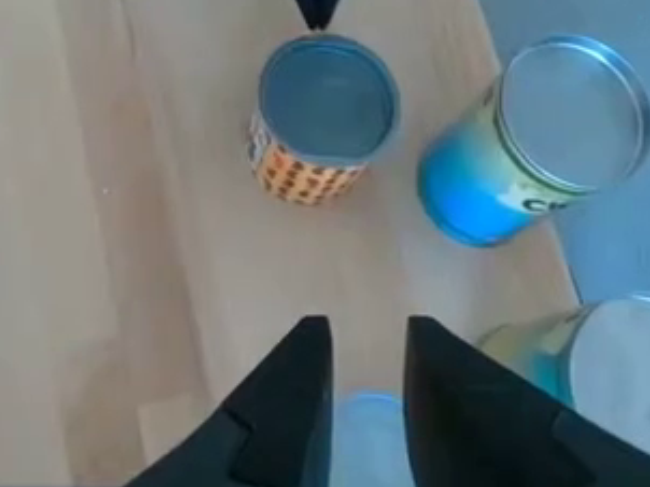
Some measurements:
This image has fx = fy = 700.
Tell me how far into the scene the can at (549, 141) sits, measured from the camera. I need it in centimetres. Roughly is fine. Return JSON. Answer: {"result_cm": 28}
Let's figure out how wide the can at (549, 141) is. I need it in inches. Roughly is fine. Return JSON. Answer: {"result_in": 2}
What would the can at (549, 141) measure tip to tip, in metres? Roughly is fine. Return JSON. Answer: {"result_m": 0.11}
